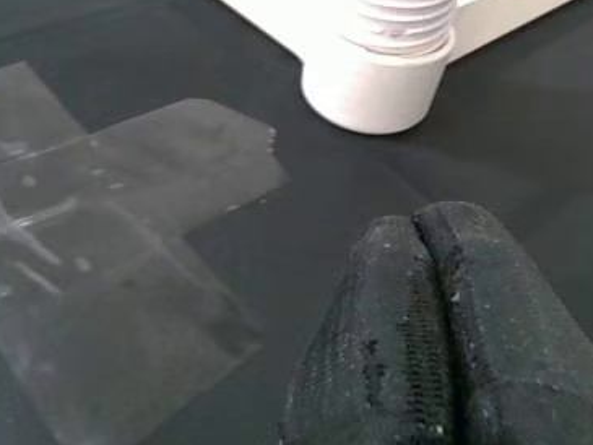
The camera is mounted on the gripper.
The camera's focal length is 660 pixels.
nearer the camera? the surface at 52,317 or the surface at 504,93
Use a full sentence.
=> Between the surface at 52,317 and the surface at 504,93, the lens is nearest to the surface at 52,317.
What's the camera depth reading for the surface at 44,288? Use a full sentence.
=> The depth of the surface at 44,288 is 8.7 inches.
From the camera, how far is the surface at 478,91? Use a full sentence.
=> Measured from the camera, the surface at 478,91 is 11.8 inches away.
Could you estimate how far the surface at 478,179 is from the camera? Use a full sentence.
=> The surface at 478,179 sits 10.3 inches from the camera.
